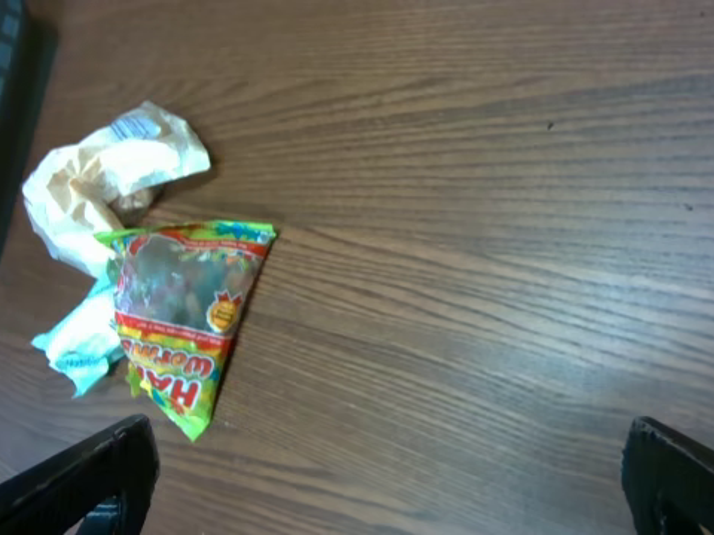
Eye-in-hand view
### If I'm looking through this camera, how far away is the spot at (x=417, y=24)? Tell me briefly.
Close to 35.4 centimetres.

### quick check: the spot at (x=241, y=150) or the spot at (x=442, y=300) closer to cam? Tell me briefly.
I'd say the spot at (x=442, y=300).

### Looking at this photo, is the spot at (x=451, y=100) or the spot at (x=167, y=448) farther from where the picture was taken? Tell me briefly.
Looks like the spot at (x=167, y=448).

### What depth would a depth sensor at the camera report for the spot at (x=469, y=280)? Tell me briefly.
Roughly 30.2 centimetres.

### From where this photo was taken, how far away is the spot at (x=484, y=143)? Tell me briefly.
31.2 centimetres from the camera.

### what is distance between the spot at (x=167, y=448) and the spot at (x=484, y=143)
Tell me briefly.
Approximately 34.2 centimetres.

